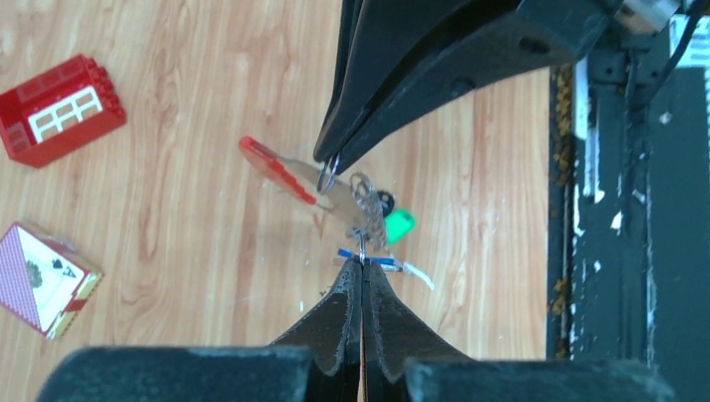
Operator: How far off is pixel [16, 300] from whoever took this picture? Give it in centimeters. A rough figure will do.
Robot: around 38 centimeters
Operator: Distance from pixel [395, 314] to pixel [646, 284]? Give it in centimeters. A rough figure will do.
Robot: around 36 centimeters
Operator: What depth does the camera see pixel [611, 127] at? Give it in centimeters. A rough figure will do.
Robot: around 39 centimeters
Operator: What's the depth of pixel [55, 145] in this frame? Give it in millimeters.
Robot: around 405 millimeters
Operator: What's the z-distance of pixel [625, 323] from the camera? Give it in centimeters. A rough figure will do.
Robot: around 35 centimeters
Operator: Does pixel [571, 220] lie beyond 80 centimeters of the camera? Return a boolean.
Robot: false
